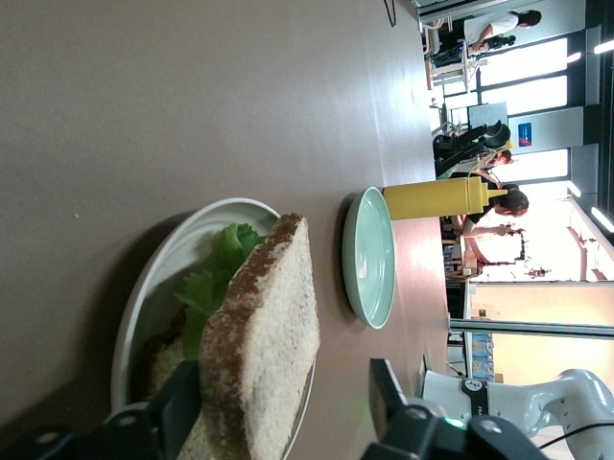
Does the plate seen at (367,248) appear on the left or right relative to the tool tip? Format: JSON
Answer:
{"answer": "right"}
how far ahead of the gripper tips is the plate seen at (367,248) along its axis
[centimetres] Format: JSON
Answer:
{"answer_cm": 40.9}
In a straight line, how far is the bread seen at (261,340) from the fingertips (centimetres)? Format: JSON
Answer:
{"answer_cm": 2.8}
